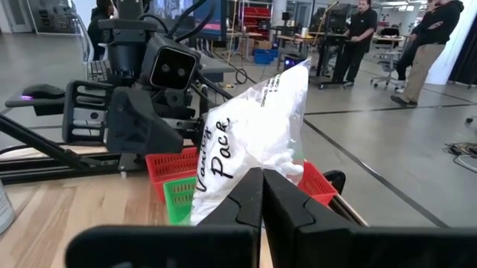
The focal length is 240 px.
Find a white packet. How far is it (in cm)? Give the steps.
Location: (253, 126)
Edges: (202, 138), (301, 145)
Size in pixels = sqrt((301 - 202)**2 + (145 - 138)**2) = 99 px
Physical size ~ 5.8 cm
Depth = focal length * physical size / size in pixels = 240 * 5.8 / 99 = 14.1 cm
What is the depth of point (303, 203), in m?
0.071
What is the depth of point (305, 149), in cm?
264.2
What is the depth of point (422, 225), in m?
1.685
